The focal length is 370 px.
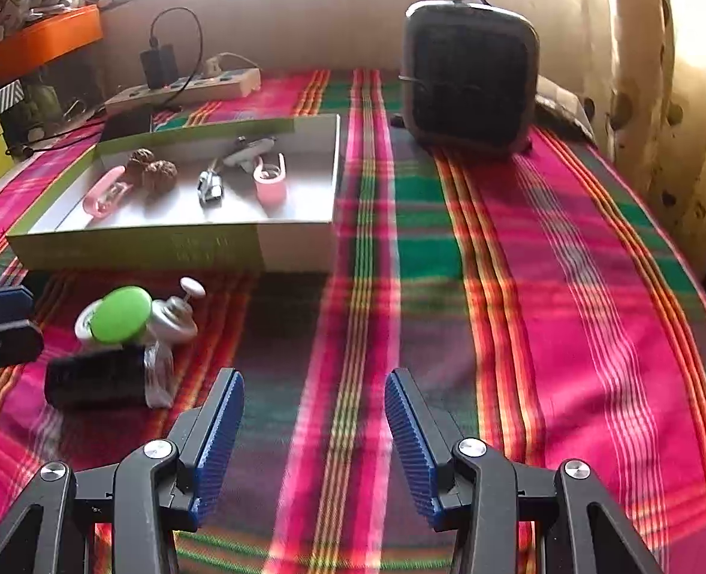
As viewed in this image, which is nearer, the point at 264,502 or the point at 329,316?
the point at 264,502

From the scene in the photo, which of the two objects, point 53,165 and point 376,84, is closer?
point 53,165

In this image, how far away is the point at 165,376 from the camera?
0.144m

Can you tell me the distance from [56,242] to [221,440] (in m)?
0.196

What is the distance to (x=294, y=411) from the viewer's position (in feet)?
0.480

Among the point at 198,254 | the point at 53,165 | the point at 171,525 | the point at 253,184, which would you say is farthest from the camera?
the point at 53,165

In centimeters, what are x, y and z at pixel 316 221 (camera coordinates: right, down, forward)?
(-1.7, -3.2, 17.5)

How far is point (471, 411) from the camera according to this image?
0.478ft

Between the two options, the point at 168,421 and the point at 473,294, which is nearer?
the point at 168,421

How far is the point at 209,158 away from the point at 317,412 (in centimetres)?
25.0

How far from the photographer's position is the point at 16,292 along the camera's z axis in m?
0.125

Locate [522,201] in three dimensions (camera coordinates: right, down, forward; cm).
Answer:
(13.1, -6.4, 25.7)

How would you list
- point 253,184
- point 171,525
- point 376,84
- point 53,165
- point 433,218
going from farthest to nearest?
point 376,84 > point 53,165 > point 253,184 > point 433,218 > point 171,525

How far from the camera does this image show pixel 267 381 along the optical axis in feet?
0.509

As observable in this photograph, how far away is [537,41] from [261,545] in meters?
0.364

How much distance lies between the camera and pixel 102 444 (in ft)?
0.414

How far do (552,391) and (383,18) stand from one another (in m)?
0.580

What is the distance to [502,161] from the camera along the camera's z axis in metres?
0.301

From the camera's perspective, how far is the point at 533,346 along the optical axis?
0.167 m

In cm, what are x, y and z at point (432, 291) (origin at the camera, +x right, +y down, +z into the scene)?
(4.2, 0.2, 19.2)

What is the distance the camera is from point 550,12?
1.392ft

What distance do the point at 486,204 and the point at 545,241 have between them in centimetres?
5.1

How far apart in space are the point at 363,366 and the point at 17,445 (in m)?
0.185
